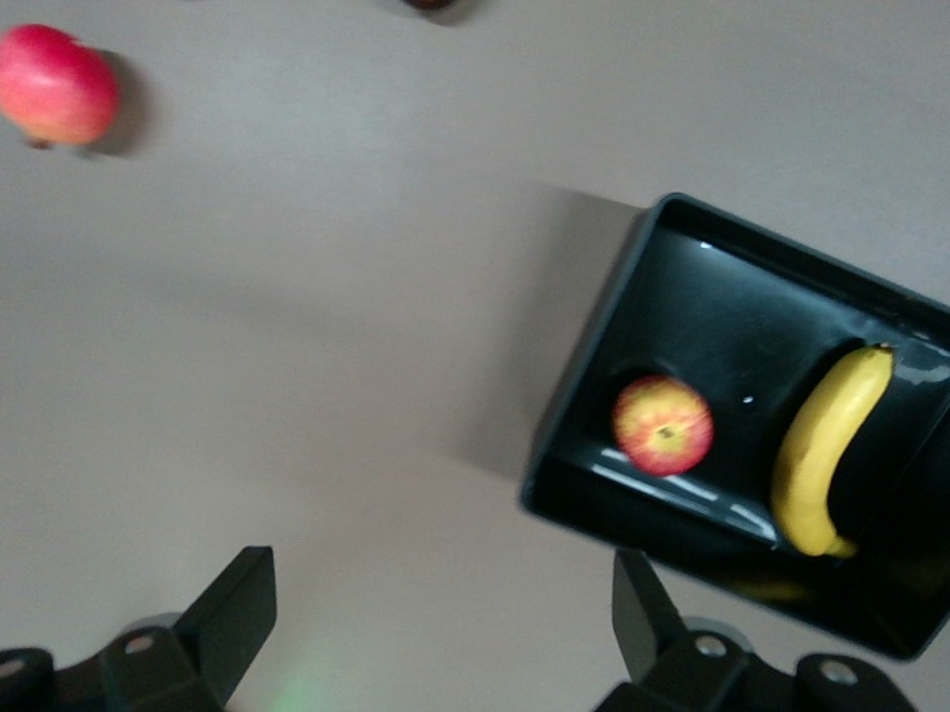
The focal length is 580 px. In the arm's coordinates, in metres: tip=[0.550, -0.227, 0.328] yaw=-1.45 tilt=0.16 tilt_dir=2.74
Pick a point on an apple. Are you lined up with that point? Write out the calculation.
Apple: pixel (661, 416)
Going straight down, the gripper lands at: (499, 346)
Offset right in the picture ≈ 0.123 m
Offset up in the picture ≈ -0.040 m
Picture right, in the arm's axes = (cos(yaw), sin(yaw)) = (cos(-1.45), sin(-1.45)) = (0.121, -0.993)
Picture up, in the arm's axes = (-sin(yaw), cos(yaw)) = (0.993, 0.121)
Move = offset right × picture right + offset up × picture up = 0.123 × (0.121, -0.993) + (-0.040) × (0.993, 0.121) = (-0.025, -0.127) m
New position = tip + move = (0.550, -0.227) + (-0.025, -0.127) = (0.525, -0.354) m
Length of the move = √((-0.025)² + (-0.127)²) = 0.129 m
Lined up (within 0.02 m)? 0.129 ≥ 0.02, so no
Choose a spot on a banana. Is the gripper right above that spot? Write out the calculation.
Banana: pixel (849, 392)
Going straight down, the gripper lands at: (499, 346)
Offset right in the picture ≈ 0.271 m
Offset up in the picture ≈ -0.030 m
Picture right, in the arm's axes = (cos(yaw), sin(yaw)) = (cos(-1.45), sin(-1.45)) = (0.121, -0.993)
Picture up, in the arm's axes = (-sin(yaw), cos(yaw)) = (0.993, 0.121)
Move = offset right × picture right + offset up × picture up = 0.271 × (0.121, -0.993) + (-0.030) × (0.993, 0.121) = (0.003, -0.273) m
New position = tip + move = (0.550, -0.227) + (0.003, -0.273) = (0.553, -0.500) m
Length of the move = √(0.003² + (-0.273)²) = 0.273 m
Lined up (within 0.02 m)? 0.273 ≥ 0.02, so no
